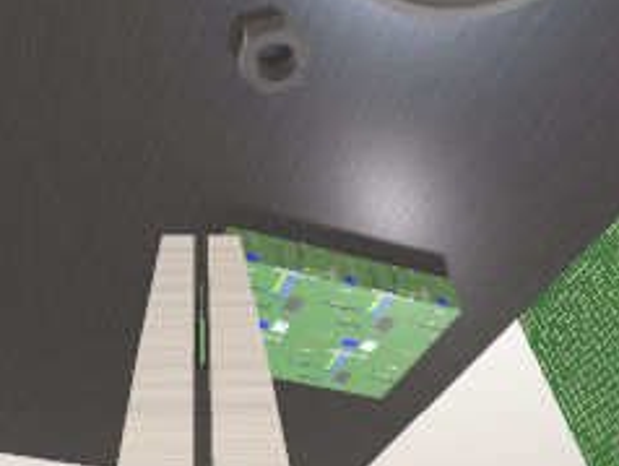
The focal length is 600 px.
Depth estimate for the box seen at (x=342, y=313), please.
~12.8in

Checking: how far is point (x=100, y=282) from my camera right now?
~12.7in

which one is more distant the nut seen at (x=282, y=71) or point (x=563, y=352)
Point (x=563, y=352)

